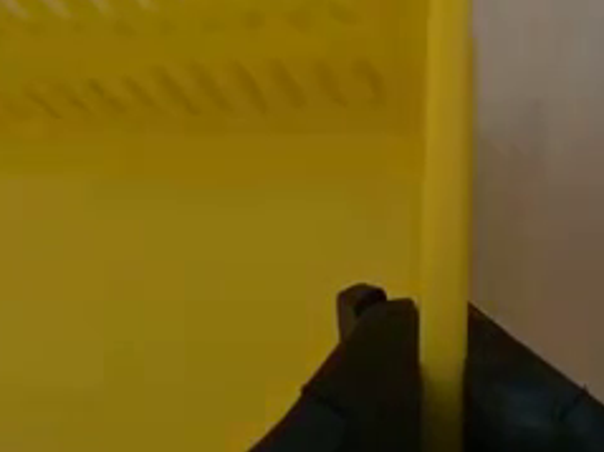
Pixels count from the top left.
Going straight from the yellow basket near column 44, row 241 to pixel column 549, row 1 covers 120 mm.
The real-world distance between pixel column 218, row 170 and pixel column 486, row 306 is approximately 64 mm.
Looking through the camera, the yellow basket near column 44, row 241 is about 180 mm away.
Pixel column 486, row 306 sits 174 mm from the camera.
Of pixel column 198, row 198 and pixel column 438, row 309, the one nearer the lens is pixel column 438, row 309.
